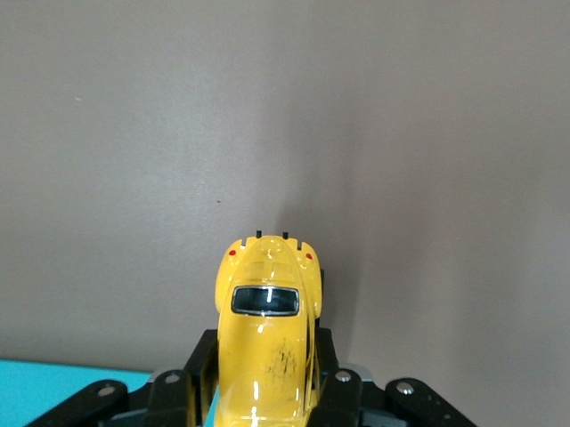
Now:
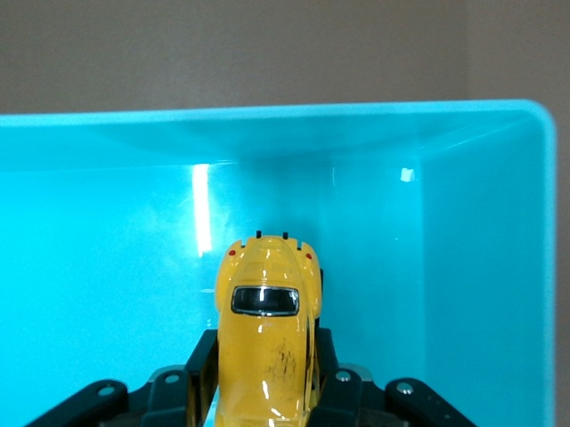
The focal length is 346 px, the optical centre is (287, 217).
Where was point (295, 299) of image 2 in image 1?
moved
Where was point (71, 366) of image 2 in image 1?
out of view
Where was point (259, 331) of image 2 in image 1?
moved
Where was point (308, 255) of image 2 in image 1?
moved
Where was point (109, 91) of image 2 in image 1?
[42, 302]
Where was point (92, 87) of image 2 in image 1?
[27, 296]
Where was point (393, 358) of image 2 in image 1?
out of view
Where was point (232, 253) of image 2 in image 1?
moved
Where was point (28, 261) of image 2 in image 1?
out of view
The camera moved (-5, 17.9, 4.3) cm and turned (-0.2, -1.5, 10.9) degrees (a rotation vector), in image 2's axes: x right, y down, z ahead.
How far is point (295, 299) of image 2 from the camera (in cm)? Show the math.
Match in image 1: it moved, so can't triangulate
Estimated depth ~ 14.2 cm
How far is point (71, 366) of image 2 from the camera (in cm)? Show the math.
Match in image 1: out of view, so can't triangulate
Estimated depth ~ 22.9 cm
